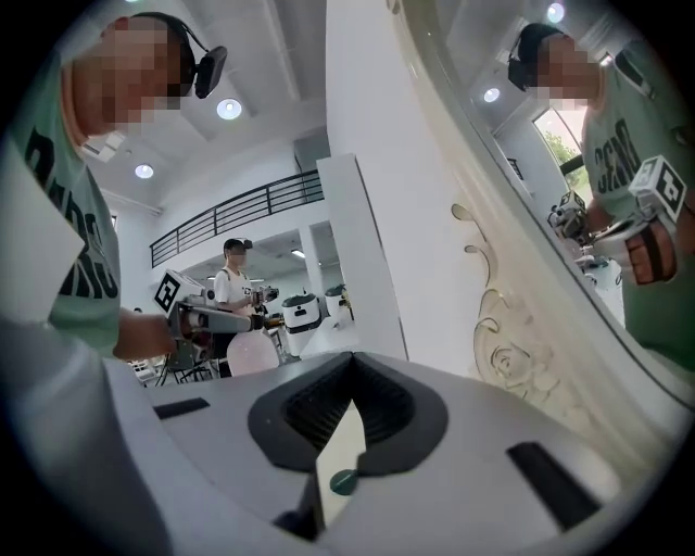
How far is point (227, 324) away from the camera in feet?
0.69

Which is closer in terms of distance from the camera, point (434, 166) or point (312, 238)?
point (434, 166)

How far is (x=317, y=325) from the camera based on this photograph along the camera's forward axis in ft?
7.71

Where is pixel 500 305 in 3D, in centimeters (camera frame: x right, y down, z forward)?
(20.2, 4.3, 17.2)

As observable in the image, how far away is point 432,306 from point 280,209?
361.3cm

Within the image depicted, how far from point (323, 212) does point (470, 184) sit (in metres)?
3.22

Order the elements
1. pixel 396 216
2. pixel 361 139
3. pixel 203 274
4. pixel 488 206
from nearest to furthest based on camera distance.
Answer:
pixel 488 206, pixel 396 216, pixel 361 139, pixel 203 274

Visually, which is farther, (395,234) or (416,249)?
(395,234)

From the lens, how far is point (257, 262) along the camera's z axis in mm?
4339

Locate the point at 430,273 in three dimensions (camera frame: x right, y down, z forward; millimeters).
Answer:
(221, -2, 421)

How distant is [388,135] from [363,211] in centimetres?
50.9

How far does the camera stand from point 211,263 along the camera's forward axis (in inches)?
134.99

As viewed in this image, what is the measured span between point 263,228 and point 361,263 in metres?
3.02

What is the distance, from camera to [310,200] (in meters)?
3.29

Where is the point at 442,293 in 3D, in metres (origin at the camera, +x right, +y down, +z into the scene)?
(0.232, 0.050, 0.375)

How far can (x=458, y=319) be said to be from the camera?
318mm

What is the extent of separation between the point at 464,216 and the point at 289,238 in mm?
3605

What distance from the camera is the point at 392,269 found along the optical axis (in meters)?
0.82

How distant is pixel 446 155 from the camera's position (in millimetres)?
197

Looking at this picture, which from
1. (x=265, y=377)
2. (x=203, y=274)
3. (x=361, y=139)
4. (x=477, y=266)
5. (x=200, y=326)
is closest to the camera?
(x=265, y=377)

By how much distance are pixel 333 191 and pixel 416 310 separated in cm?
79.7

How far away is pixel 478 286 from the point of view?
0.781 ft

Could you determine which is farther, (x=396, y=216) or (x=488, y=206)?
(x=396, y=216)
